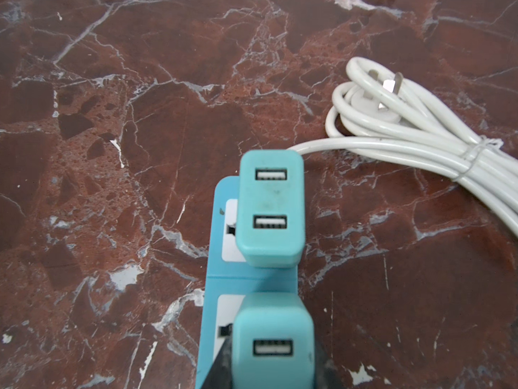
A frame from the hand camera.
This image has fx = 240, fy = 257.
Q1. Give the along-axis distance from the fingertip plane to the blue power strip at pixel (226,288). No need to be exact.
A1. approx. 1 inch

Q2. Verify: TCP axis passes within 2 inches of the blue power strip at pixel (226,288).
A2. yep

